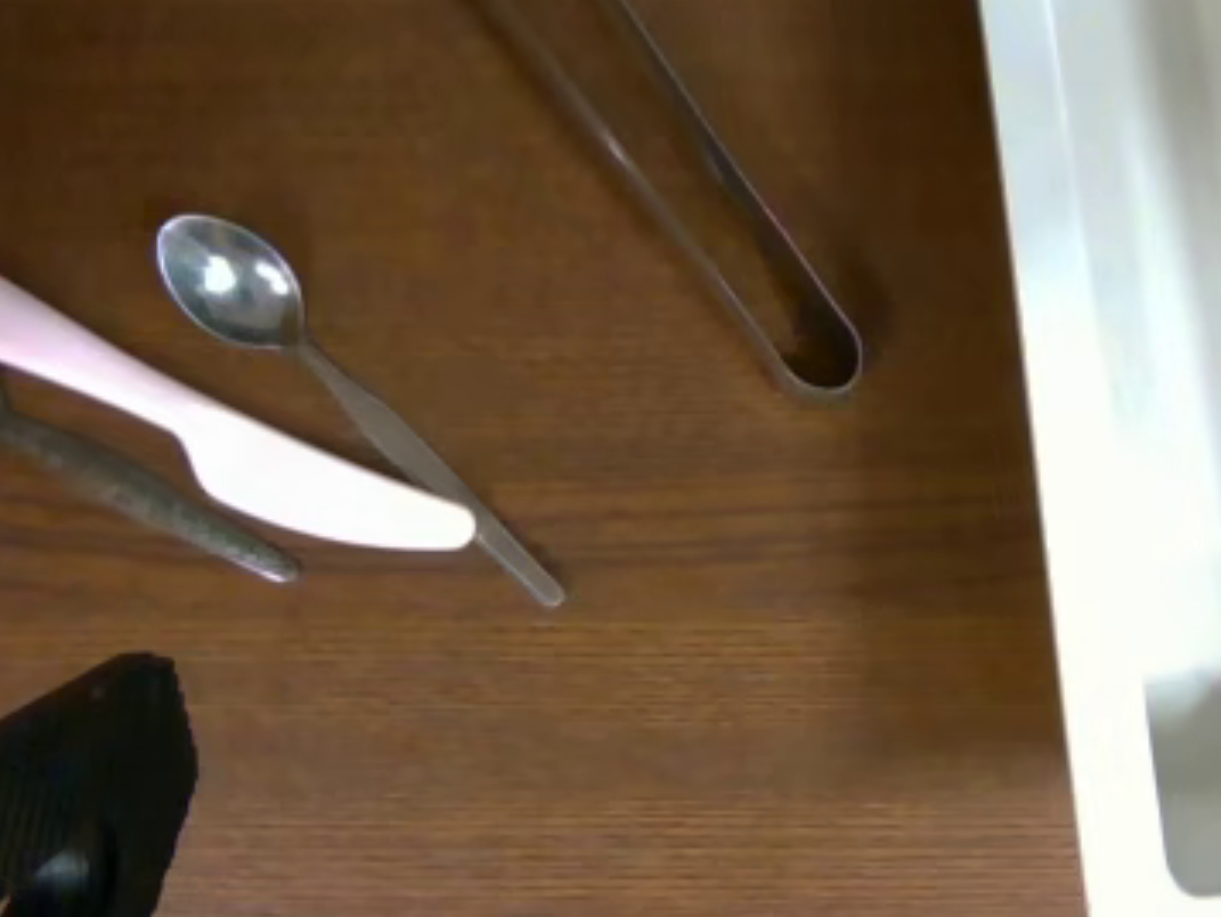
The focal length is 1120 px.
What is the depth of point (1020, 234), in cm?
26.0
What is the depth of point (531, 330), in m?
0.30
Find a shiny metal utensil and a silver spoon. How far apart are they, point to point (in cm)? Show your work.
Shiny metal utensil: at (822, 367), depth: about 30.0 cm
Silver spoon: at (227, 275), depth: about 28.3 cm
Gap across the image: about 15.5 cm
Depth gap = 30.0 - 28.3 = 1.7 cm
Distance = sqrt(gap across the image^2 + depth gap^2) = sqrt(15.5^2 + 1.7^2) = 15.6 cm
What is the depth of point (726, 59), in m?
0.32
